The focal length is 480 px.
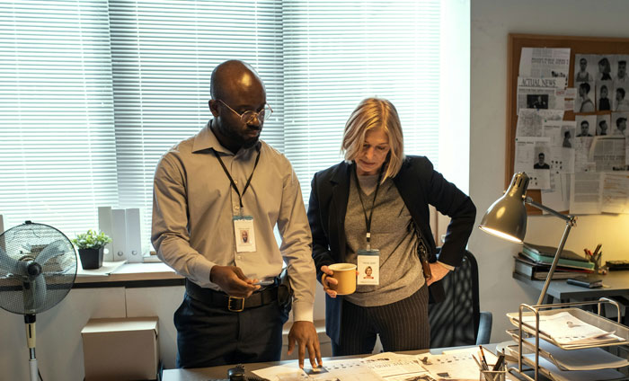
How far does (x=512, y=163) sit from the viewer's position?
302 centimetres

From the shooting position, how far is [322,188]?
192 centimetres

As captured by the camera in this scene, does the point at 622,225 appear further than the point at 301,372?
Yes

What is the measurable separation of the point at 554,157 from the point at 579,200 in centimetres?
34

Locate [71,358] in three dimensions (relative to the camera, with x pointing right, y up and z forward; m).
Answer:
(-1.42, -0.99, 2.79)

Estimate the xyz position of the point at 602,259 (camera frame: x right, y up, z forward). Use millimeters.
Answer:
(1950, -466, 3223)

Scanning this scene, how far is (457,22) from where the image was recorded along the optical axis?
3092 mm

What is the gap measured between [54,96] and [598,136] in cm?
351

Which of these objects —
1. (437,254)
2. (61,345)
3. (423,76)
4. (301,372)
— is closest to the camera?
(301,372)

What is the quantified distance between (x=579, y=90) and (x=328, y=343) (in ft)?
7.39

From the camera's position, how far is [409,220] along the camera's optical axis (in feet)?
6.24

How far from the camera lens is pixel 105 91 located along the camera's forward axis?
10.1 feet

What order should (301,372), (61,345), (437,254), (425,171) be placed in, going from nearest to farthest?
(301,372), (425,171), (437,254), (61,345)

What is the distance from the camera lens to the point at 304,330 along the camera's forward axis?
1.56 metres

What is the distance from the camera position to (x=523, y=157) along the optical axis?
3.02 metres

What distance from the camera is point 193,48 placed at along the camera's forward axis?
3.11 meters

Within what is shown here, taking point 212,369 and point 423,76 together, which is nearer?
point 212,369

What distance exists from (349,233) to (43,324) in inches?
78.7

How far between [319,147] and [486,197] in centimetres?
115

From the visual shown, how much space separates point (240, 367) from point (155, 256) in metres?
1.89

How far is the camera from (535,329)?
1.38 meters

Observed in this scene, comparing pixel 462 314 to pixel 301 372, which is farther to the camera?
pixel 462 314

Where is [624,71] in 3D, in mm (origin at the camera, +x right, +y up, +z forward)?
(2012, 772, 3084)
